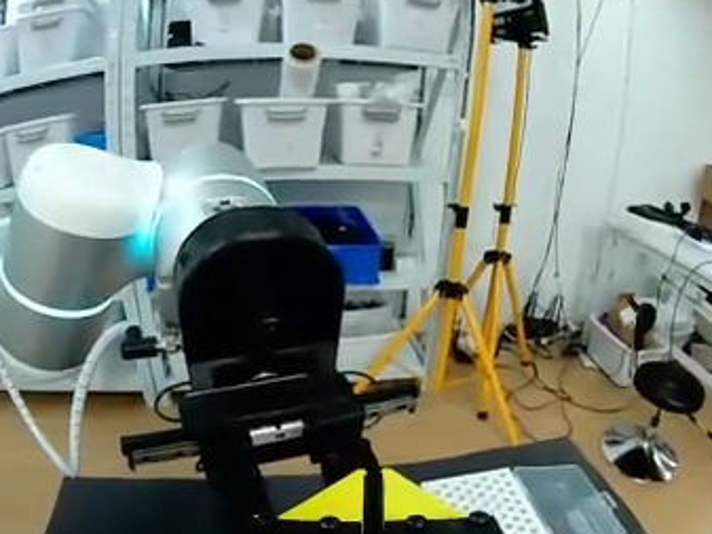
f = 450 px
How far is the spot at (573, 269) from where the picture was taken? Reply in plain English.
The depth of the spot at (573, 269) is 2.42 metres.
Camera-to-spot at (710, 74) range? Reply in plain English.
The camera sees the spot at (710, 74) at a depth of 2.12 metres.
How long would a straight line from the spot at (7, 237) to the spot at (573, 269) be? Reply in plain English.
The real-world distance between the spot at (7, 237) and the spot at (573, 269) is approximately 2.66 metres.
Depth check: is the spot at (7, 237) in front of the spot at (229, 36) from the camera's point of view?
Yes.
In terms of distance to the camera, which is greater: the spot at (155, 159) or the spot at (518, 207)? Reply in plain English.
As for the spot at (155, 159) and the spot at (518, 207), the farther away is the spot at (518, 207).
What's the camera's distance to the spot at (658, 435)? Reply in plain English.
The picture puts the spot at (658, 435) at a depth of 1.54 metres.
I'd like to know the distance between the spot at (229, 36) and the spot at (518, 207). Reply in plain English.
The straight-line distance between the spot at (229, 36) and the spot at (518, 207) is 1.62 metres.
